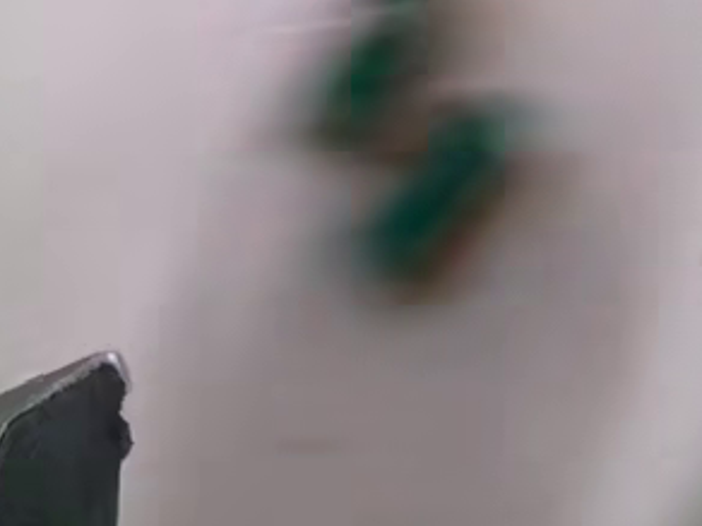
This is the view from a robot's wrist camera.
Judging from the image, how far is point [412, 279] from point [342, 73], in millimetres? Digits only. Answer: 50
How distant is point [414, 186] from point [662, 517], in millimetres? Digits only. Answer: 82
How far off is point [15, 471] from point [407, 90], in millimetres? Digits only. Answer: 144
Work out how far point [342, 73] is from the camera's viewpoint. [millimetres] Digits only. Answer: 209
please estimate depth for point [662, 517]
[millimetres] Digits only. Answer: 179
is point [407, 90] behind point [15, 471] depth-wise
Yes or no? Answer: Yes
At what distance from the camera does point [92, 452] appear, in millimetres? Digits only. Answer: 97
